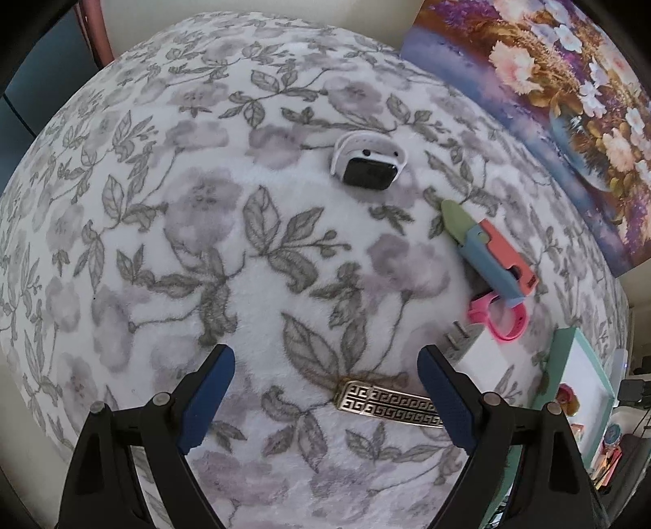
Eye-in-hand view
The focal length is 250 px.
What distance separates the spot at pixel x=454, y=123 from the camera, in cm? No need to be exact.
It's 22 centimeters away.

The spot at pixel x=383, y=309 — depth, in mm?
Close to 165 millimeters.

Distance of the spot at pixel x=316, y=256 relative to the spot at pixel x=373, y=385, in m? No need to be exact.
Roughly 0.09 meters in a straight line.

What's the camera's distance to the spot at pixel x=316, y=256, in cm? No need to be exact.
17 centimeters, roughly.

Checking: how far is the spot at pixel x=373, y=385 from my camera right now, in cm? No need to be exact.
Depth: 14 centimeters.

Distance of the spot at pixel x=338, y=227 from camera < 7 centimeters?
No

